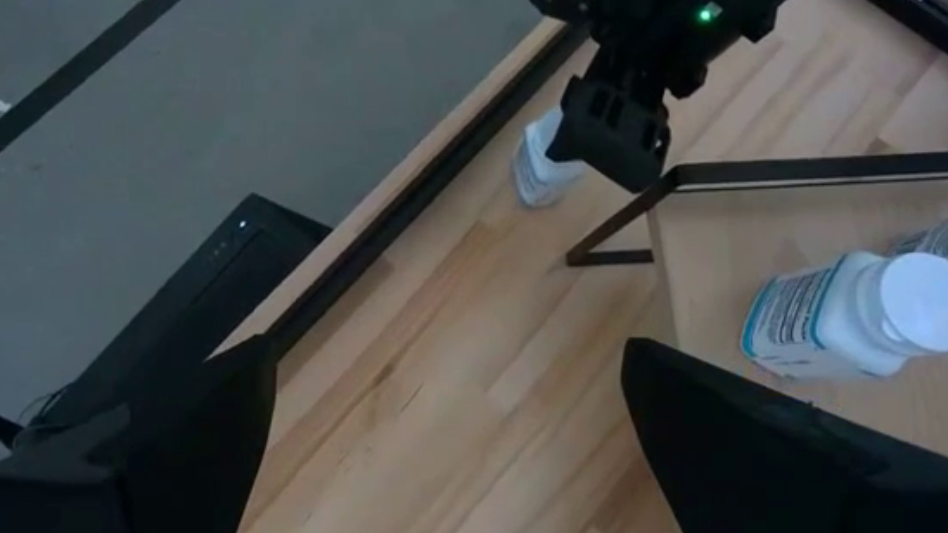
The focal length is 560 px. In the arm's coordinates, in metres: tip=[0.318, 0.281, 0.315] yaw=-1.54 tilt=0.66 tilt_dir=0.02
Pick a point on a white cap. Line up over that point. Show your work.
White cap: at (919, 281)
Where the gripper would land: (424, 430)
Gap right in the image ≈ 0.185 m
Gap up in the image ≈ 0.045 m
Image right, in the arm's axes = (cos(yaw), sin(yaw)) = (cos(-1.54), sin(-1.54)) = (0.031, -1.000)
Image up, in the arm's axes = (-sin(yaw), cos(yaw)) = (1.000, 0.031)
Move = gap right × image right + gap up × image up = 0.185 × (0.031, -1.000) + 0.045 × (1.000, 0.031) = (0.051, -0.184) m
New position = tip + move = (0.318, 0.281) + (0.051, -0.184) = (0.369, 0.097) m
Distance to move = √(0.051² + (-0.184)²) = 0.191 m
Lined up already (within 0.02 m)? 0.191 ≥ 0.02, so no
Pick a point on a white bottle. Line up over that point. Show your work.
White bottle: at (853, 315)
Where the gripper would land: (424, 430)
Gap right in the image ≈ 0.163 m
Gap up in the image ≈ 0.034 m
Image right, in the arm's axes = (cos(yaw), sin(yaw)) = (cos(-1.54), sin(-1.54)) = (0.031, -1.000)
Image up, in the arm's axes = (-sin(yaw), cos(yaw)) = (1.000, 0.031)
Move = gap right × image right + gap up × image up = 0.163 × (0.031, -1.000) + 0.034 × (1.000, 0.031) = (0.039, -0.162) m
New position = tip + move = (0.318, 0.281) + (0.039, -0.162) = (0.357, 0.119) m
Distance to move = √(0.039² + (-0.162)²) = 0.167 m
Lined up already (within 0.02 m)? 0.167 ≥ 0.02, so no
